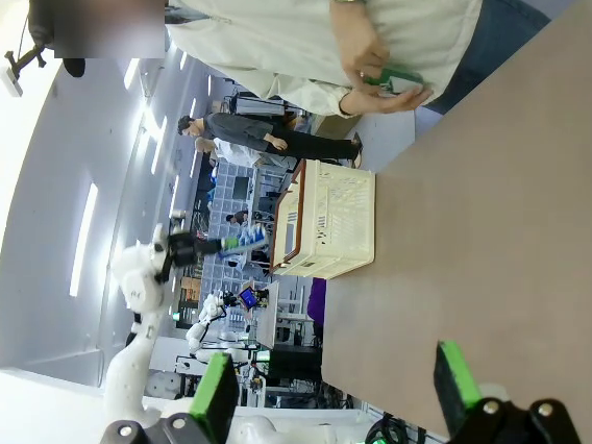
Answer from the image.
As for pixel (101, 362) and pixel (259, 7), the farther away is pixel (101, 362).
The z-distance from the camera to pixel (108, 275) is 388 cm.
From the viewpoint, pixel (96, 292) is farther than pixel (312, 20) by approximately 279 cm.
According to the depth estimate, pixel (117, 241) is 400 cm from the camera.
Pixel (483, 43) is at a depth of 67 cm.
